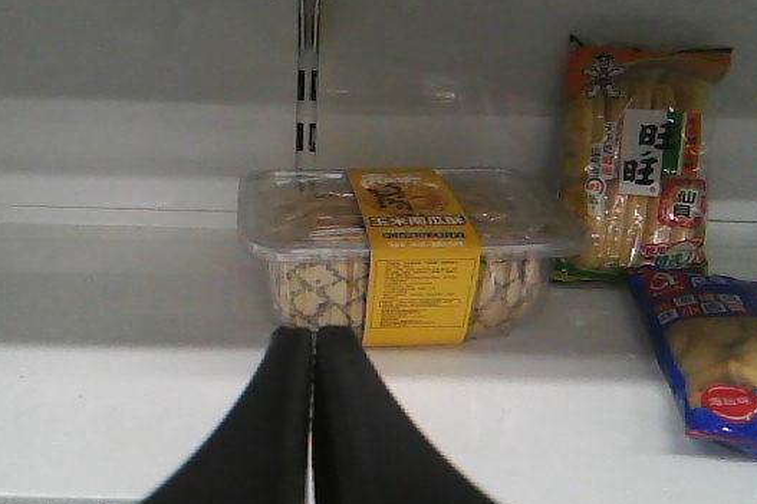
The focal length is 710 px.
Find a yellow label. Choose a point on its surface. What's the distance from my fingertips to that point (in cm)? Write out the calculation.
Where the fingertips would meet: at (317, 379), depth ≈ 12.0 cm
Yellow label: at (425, 246), depth ≈ 46.0 cm
Ahead = object depth − fingertip depth = 46.0 − 12.0 = 34.0 cm
Right of the fingertips ≈ 7.1 cm
Down from the fingertips ≈ -0.2 cm
Straight-line distance = √(ahead² + right² + down²) = √(34.0² + 7.1² + (-0.2)²) = 34.7 cm
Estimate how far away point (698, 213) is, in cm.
57.8
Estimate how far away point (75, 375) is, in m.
0.473
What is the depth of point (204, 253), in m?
0.639
